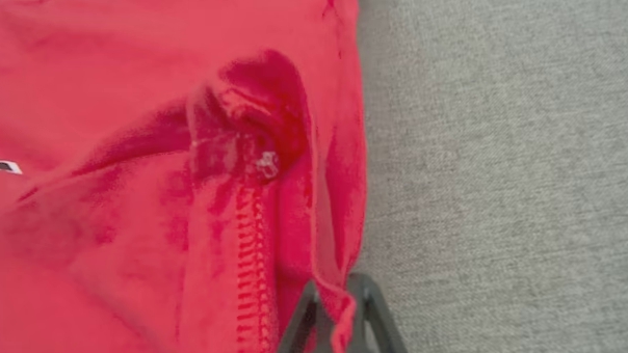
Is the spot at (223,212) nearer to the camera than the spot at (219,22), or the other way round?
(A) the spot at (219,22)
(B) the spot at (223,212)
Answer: B
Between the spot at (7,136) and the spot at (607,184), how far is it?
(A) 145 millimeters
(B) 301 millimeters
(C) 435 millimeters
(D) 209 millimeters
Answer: D
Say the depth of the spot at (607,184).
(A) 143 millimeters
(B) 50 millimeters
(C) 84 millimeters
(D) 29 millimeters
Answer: A
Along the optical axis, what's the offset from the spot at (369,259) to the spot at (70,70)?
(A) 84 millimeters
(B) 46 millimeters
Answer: A
